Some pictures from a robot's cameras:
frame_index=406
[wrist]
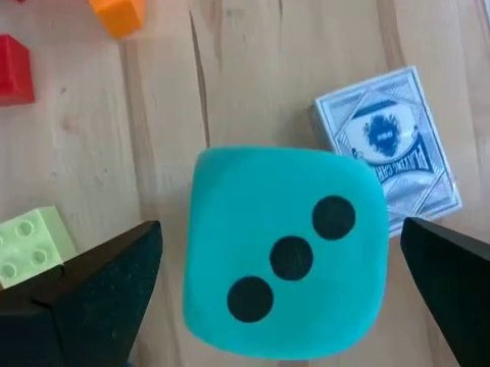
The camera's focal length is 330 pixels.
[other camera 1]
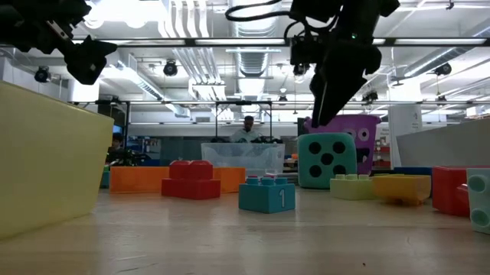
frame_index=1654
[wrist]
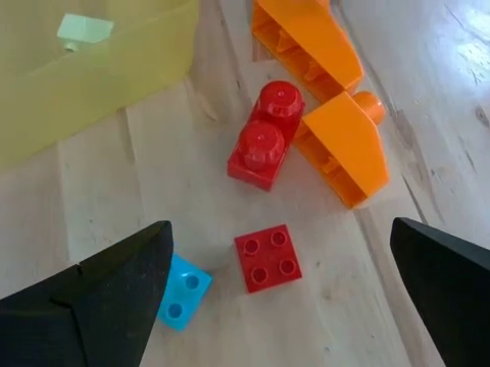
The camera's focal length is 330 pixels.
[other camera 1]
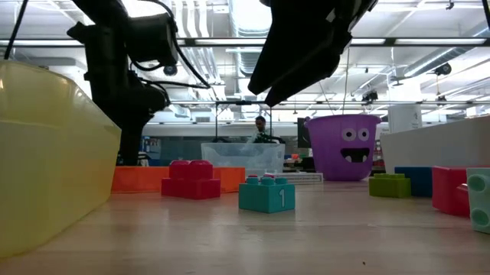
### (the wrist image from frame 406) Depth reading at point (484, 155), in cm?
About 22.0 cm

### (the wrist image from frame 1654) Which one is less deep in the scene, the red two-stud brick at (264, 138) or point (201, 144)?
The red two-stud brick at (264, 138)

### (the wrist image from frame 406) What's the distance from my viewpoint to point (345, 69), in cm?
About 21.3 cm

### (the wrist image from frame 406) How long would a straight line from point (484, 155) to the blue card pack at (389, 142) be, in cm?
About 8.2 cm

